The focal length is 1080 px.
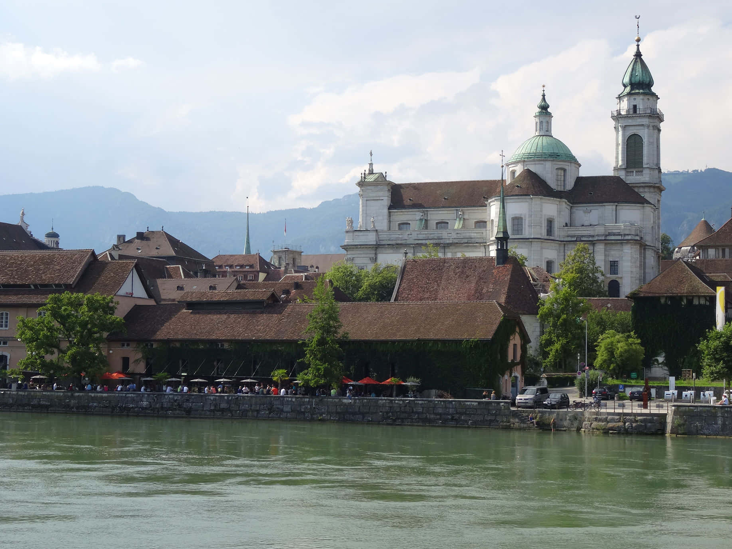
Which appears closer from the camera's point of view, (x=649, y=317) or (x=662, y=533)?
(x=662, y=533)

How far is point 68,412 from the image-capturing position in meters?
61.3

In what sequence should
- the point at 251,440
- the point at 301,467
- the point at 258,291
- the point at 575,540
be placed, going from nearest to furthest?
the point at 575,540, the point at 301,467, the point at 251,440, the point at 258,291

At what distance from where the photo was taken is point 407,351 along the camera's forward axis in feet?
202

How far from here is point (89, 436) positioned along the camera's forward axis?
163ft

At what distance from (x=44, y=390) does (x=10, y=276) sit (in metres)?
13.6

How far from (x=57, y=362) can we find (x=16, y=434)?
1469 centimetres

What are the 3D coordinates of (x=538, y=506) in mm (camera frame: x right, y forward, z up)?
(5258, 32943, -7063)

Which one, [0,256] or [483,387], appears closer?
[483,387]

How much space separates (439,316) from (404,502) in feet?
100

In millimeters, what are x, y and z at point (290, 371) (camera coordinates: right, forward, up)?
(-4404, 63329, -5693)

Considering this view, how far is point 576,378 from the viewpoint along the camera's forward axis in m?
68.3

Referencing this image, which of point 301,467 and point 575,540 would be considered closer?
point 575,540

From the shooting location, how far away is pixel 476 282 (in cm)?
7197

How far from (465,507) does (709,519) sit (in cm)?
705

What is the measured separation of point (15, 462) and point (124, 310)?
31115 millimetres

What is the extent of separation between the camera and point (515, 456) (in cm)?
4381

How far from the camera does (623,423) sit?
51.9 m

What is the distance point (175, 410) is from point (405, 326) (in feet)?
45.8

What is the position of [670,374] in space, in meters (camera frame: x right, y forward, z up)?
(20.31, 72.04, -6.70)

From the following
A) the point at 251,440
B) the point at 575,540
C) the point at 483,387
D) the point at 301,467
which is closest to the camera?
the point at 575,540

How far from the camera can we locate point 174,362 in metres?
66.4

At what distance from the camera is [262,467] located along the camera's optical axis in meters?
40.1
